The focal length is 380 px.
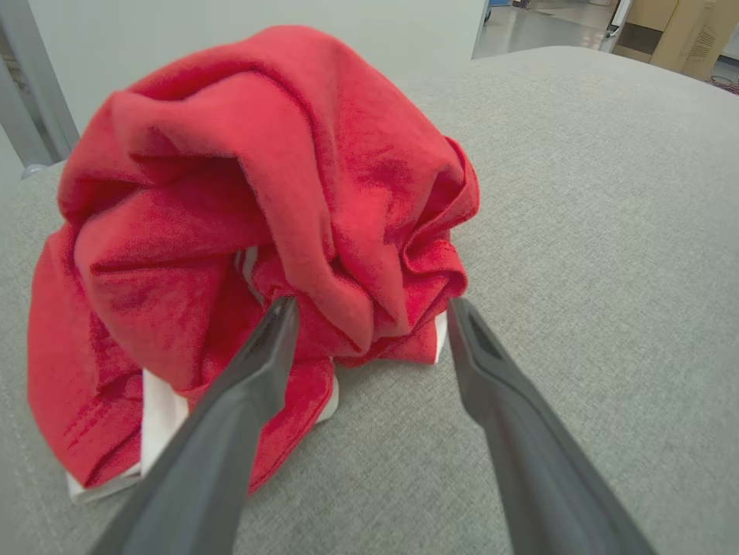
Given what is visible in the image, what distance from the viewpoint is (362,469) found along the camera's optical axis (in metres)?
0.149

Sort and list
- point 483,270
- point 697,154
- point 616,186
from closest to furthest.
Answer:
point 483,270
point 616,186
point 697,154

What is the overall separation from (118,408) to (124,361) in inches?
0.70

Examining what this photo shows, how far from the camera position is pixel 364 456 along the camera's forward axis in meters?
0.152

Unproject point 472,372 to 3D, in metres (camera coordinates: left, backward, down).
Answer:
(-0.023, -0.085, 0.021)

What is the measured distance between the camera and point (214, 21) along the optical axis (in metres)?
0.561

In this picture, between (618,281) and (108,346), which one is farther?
(618,281)

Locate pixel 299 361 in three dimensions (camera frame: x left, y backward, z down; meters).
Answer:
(0.026, -0.142, 0.032)

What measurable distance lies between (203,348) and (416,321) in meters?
0.089

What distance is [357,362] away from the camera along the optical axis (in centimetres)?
17.9

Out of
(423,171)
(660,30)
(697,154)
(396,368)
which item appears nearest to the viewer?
(423,171)

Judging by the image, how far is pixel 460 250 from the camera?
9.89 inches

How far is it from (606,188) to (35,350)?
0.392 meters

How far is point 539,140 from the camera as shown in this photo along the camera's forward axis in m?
0.378

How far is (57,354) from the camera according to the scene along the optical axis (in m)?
0.142

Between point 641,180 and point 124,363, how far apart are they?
40.7cm

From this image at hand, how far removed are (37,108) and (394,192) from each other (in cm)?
59.2

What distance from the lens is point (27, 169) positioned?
49.4 centimetres

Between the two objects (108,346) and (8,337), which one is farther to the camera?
(8,337)

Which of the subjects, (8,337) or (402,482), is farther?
(8,337)

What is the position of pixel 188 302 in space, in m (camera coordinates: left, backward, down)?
(0.059, -0.121, 0.008)

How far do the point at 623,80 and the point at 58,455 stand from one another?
0.739m

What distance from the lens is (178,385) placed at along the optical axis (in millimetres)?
128
